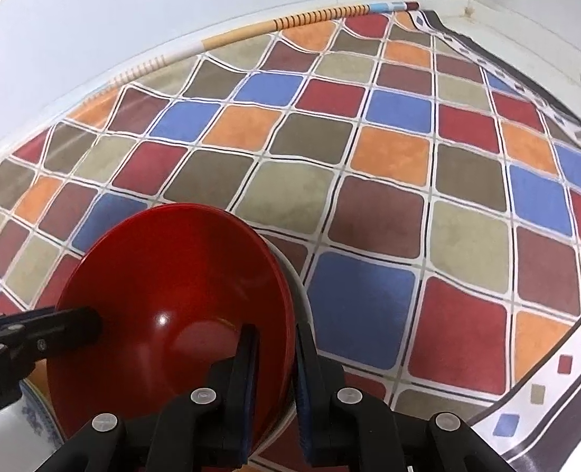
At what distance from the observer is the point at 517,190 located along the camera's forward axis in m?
0.232

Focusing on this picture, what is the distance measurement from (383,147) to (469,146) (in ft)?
0.284

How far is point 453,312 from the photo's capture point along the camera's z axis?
0.185 metres

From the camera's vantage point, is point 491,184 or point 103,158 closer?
point 491,184

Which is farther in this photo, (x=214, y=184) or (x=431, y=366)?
(x=214, y=184)

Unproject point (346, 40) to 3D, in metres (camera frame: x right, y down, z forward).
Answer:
(0.083, -0.277, 0.399)

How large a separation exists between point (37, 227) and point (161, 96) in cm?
21.4

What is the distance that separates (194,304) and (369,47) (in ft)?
1.314

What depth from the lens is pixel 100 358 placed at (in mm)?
134

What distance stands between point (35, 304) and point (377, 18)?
57.4 centimetres

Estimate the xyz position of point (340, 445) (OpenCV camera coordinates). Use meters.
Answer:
(0.012, 0.049, 0.065)

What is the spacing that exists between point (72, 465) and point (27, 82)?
0.447 meters

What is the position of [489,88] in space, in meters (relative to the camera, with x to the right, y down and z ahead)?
(0.251, -0.186, 0.323)

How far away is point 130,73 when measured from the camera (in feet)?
1.097

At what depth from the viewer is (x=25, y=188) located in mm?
311

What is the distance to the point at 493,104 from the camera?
302 mm

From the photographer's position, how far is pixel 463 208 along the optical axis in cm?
22.8

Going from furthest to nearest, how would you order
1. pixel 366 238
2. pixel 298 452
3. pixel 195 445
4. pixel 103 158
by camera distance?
1. pixel 103 158
2. pixel 366 238
3. pixel 298 452
4. pixel 195 445

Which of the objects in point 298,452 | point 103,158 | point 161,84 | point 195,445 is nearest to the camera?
point 195,445

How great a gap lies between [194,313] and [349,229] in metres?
0.122

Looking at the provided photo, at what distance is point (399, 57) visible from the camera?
365 mm

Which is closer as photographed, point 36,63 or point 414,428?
point 414,428

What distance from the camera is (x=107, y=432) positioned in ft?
0.190
